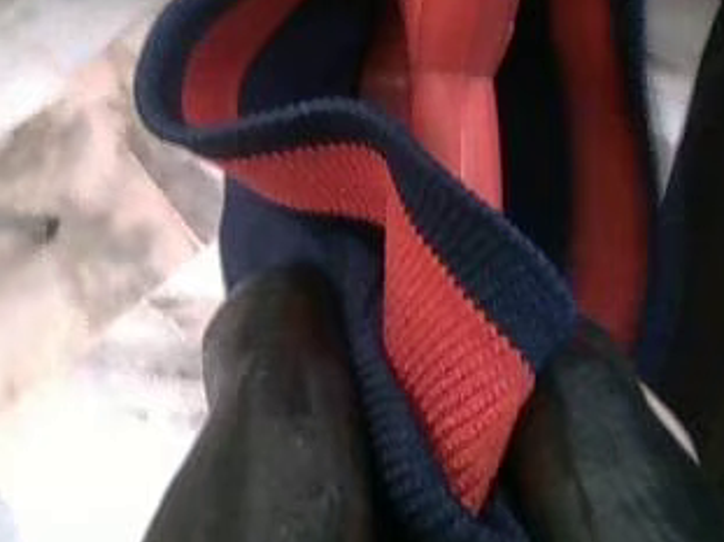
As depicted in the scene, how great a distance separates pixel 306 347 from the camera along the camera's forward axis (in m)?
0.069

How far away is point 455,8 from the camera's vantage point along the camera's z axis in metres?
0.078

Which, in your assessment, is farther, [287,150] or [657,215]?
[657,215]

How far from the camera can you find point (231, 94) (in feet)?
0.314

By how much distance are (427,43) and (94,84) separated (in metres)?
1.124

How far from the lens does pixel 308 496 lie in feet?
0.189

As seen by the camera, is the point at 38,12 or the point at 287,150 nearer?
the point at 287,150

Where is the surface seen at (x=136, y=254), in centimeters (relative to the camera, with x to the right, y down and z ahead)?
(-23.8, -1.7, 98.8)

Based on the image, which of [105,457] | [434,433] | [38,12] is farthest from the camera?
[38,12]

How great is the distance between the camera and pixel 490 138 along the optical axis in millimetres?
84

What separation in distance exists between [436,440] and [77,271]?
95.5 centimetres

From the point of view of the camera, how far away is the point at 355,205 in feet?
0.263

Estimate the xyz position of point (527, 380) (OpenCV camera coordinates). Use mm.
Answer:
(11, 8, 66)

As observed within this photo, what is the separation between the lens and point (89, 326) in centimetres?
93.6

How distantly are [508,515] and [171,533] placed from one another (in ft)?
0.073

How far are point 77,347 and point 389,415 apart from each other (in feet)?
2.962

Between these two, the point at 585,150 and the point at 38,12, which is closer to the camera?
the point at 585,150

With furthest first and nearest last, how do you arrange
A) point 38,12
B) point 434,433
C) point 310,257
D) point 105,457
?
1. point 38,12
2. point 105,457
3. point 310,257
4. point 434,433

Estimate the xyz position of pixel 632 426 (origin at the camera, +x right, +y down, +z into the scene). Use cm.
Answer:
(1.8, 1.0, 6.4)

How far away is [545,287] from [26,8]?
1284 mm

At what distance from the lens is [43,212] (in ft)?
3.325

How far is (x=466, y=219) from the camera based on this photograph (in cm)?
6.5
